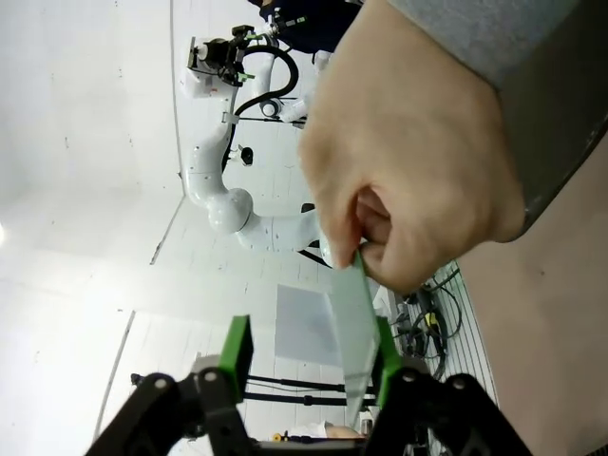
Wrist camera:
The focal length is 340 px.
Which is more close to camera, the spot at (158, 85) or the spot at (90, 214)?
The spot at (158, 85).
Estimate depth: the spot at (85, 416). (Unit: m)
About 1.93 meters.
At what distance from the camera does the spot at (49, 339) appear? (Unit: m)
About 2.25 meters.
